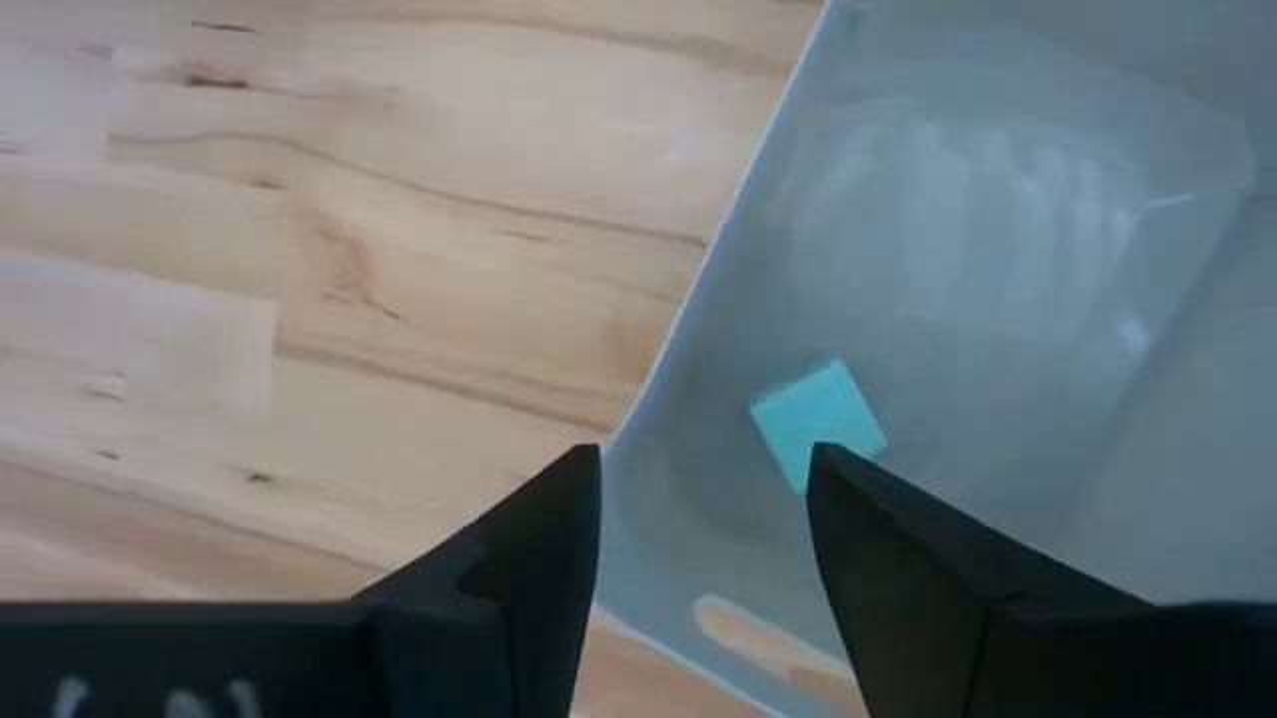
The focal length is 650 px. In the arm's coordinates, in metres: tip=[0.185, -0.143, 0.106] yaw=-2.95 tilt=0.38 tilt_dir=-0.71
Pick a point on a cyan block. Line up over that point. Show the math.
Cyan block: at (813, 409)
Spot straight below the gripper: (758, 404)
Error right in the image ≈ 0.017 m
Error up in the image ≈ -0.001 m
Image right, in the arm's axes = (cos(yaw), sin(yaw)) = (cos(-2.95), sin(-2.95)) = (-0.982, -0.190)
Image up, in the arm's axes = (-sin(yaw), cos(yaw)) = (0.190, -0.982)
Move = error right × image right + error up × image up = 0.017 × (-0.982, -0.190) + (-0.001) × (0.190, -0.982) = (-0.017, -0.002) m
Goal = tip + move = (0.185, -0.143) + (-0.017, -0.002) = (0.168, -0.145) m
Distance to move = √((-0.017)² + (-0.002)²) = 0.017 m
Already lined up (within 0.02 m)? 0.017 < 0.02, so yes
